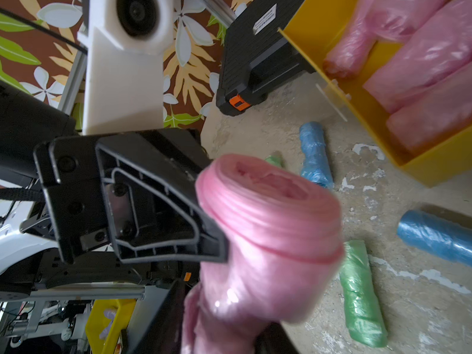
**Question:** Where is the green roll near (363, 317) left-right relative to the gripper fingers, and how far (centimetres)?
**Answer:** right: 17.5 centimeters

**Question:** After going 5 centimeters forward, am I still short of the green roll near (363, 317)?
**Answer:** yes

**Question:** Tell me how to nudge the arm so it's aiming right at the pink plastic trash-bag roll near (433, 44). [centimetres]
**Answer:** right: 14.5 centimeters / up: 10.1 centimeters

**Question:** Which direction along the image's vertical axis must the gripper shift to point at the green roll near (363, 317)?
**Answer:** down

